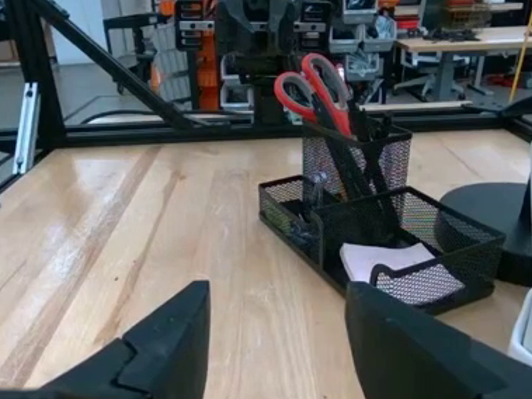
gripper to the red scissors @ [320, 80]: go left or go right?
From what I can see, right.
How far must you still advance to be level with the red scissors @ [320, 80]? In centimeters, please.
Around 36.8 centimeters to go.
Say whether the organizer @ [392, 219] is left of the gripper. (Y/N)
N.
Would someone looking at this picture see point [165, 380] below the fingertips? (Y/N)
Y.
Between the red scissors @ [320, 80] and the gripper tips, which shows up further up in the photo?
The red scissors @ [320, 80] is further up in the photo.
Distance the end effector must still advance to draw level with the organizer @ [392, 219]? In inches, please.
11.3 inches in the pointing direction.
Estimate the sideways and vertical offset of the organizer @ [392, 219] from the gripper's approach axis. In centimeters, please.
Move the gripper 13.2 centimeters to the right and 8.7 centimeters down.
